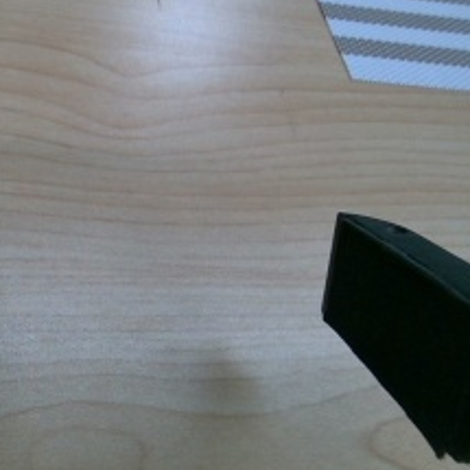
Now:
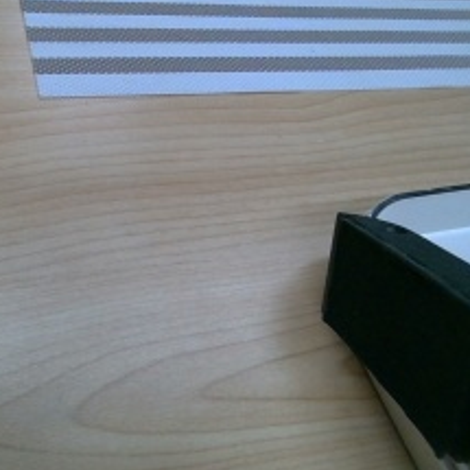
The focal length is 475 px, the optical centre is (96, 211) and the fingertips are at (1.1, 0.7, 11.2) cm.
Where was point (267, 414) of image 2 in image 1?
out of view
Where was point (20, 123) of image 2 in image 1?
[338, 104]
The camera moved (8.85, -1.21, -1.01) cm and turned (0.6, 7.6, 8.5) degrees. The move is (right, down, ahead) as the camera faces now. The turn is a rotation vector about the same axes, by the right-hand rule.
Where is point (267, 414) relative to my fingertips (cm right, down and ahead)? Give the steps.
In image 1: out of view, so can't triangulate
Depth ≈ 14.1 cm
Right of the camera = (x - centre x) · depth / focal length = (267 - 96) · 14.1 / 475 = 5.1 cm
Down from the camera = (y - centre y) · depth / focal length = (414 - 211) · 14.1 / 475 = 6.0 cm
From the fingertips = (right, down, depth) - fingertips = (5.1, 6.0, 14.1) - (1.1, 0.7, 11.2) = (4.0, 5.3, 2.9) cm
Between the fingers? no
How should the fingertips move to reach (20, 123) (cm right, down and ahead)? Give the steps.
In image 1: (338, 104)
Lens distortion: small
With the camera's turn undone = (338, 104) rotated by (-0.6, -7.6, -8.5) degrees = (246, 87)
Shift in x = 246 - 20 = 226 px
Pixels from centre = 246 - 96 = 150 px
Depth = (focal length · move right - pixels from centre · move ahead) / shift = (475 · 8.85 - 150 · (-1.01)) / 226 = (4203.75 - (-151.5)) / 226 = 4355.25 / 226 = 19.3 cm
Right of the camera = (x - centre x) · depth / focal length = (20 - 96) · 19.3 / 475 = -3.1 cm
Down from the camera = (y - centre y) · depth / focal length = (123 - 211) · 19.3 / 475 = -3.6 cm
From the fingertips = (right, down, depth) - fingertips = (-3.1, -3.6, 19.3) - (1.1, 0.7, 11.2) = (-4.2, -4.3, 8.1) cm
Between the fingers? no
